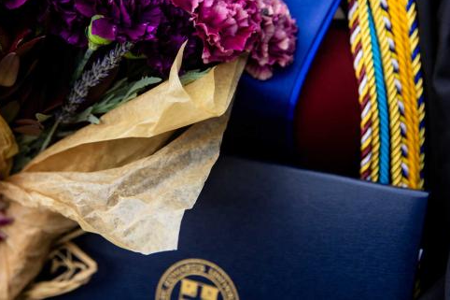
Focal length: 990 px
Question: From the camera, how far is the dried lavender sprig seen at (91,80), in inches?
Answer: The dried lavender sprig seen at (91,80) appears at a camera distance of 25.7 inches.

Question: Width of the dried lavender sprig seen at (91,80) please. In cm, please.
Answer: A grasp on the dried lavender sprig seen at (91,80) requires a jaw opening of about 1.3 centimeters.

